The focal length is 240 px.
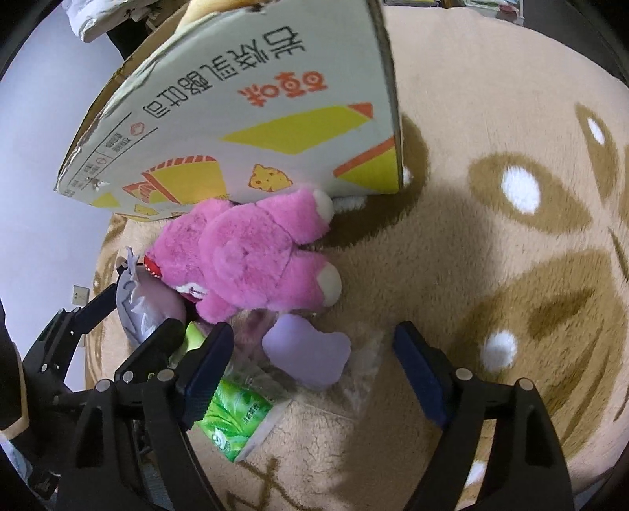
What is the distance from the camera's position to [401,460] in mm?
90

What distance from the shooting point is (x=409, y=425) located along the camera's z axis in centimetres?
9.5

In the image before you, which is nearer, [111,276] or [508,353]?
[508,353]

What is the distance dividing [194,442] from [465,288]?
0.224 m

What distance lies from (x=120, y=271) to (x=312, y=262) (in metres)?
0.149

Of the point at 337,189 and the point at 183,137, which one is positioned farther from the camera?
the point at 337,189

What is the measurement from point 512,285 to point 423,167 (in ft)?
0.256

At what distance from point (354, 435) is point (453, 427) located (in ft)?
0.243

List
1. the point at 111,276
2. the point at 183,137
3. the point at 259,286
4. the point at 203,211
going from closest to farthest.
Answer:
the point at 183,137, the point at 259,286, the point at 203,211, the point at 111,276

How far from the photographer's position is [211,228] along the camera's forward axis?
115 mm

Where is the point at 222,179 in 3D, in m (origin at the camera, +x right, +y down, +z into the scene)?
(-0.047, -0.042, 0.115)

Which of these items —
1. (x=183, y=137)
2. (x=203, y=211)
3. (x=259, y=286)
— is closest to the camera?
(x=183, y=137)

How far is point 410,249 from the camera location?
0.112 metres

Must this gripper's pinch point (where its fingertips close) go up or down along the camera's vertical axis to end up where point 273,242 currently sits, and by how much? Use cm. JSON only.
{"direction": "up", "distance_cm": 4.5}

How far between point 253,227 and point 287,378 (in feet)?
0.275

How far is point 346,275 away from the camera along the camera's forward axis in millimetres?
123

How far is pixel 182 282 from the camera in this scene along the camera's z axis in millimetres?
123

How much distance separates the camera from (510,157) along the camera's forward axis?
9.6 cm

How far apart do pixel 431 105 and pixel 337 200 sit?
0.095m

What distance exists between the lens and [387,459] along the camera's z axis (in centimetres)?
9.3

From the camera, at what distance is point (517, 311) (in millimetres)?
85

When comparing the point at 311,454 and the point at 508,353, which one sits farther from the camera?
the point at 311,454

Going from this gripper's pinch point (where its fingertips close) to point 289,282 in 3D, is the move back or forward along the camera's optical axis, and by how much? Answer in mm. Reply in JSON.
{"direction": "back", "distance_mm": 22}

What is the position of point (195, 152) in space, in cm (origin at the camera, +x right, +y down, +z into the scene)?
(-5.0, -4.6, 8.8)

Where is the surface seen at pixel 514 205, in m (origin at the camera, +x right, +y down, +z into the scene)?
(0.106, -0.029, 0.093)

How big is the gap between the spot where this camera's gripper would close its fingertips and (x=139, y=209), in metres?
0.170

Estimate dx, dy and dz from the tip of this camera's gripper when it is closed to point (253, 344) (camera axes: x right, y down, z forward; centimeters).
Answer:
(-3.7, 1.3, 0.8)
